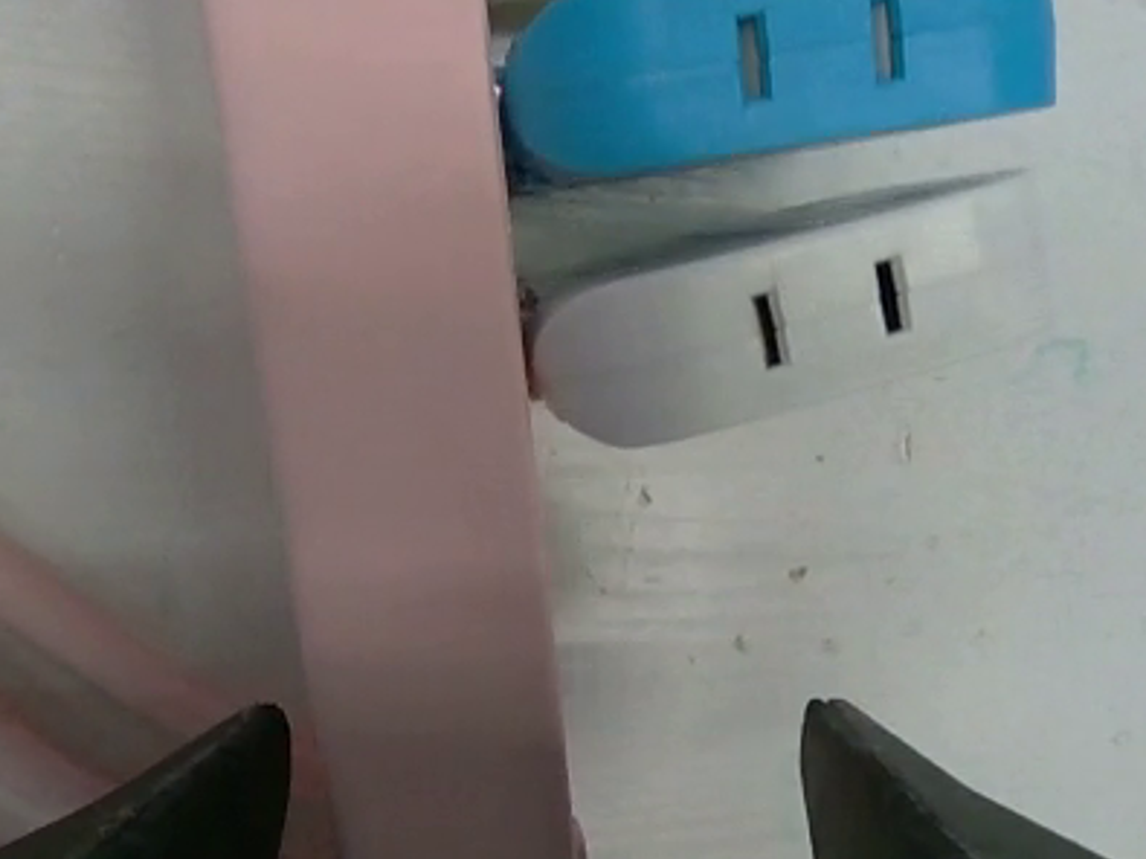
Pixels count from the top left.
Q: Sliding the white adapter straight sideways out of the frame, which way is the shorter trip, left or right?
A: right
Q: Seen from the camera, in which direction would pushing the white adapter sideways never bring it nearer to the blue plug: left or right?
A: right
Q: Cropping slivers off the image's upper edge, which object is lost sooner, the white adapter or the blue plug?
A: the blue plug
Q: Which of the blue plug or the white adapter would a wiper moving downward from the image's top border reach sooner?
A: the blue plug
